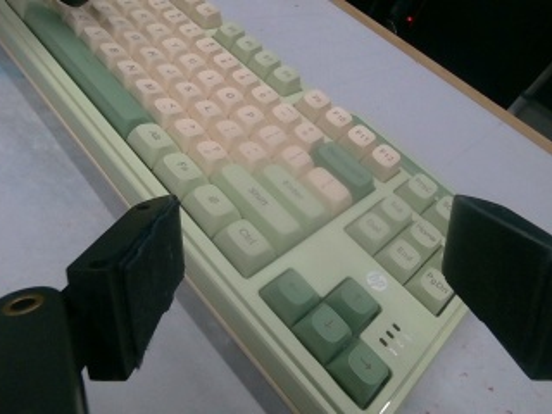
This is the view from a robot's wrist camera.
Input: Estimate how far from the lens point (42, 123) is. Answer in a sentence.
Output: From the viewpoint of this photo, point (42, 123) is 20.5 cm away.
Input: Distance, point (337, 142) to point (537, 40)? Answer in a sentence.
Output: Between point (337, 142) and point (537, 40), the distance is 158.0 cm.
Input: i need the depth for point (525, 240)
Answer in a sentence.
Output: Point (525, 240) lies at roughly 7.3 cm from the camera.
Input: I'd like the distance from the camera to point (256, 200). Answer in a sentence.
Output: Point (256, 200) lies at roughly 17.2 cm from the camera.
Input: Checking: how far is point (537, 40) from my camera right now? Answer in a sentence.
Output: The depth of point (537, 40) is 135.9 cm.
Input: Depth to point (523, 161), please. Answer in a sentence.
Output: The depth at point (523, 161) is 35.0 cm.
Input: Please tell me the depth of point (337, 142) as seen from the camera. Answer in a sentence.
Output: Relative to the camera, point (337, 142) sits at a depth of 22.3 cm.
